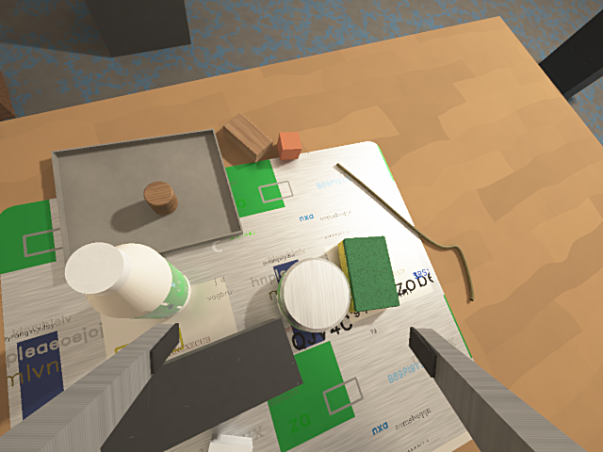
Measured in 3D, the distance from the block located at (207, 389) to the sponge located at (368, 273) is 215 mm.
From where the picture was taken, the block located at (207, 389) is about 239 mm away.
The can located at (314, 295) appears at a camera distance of 323 mm.
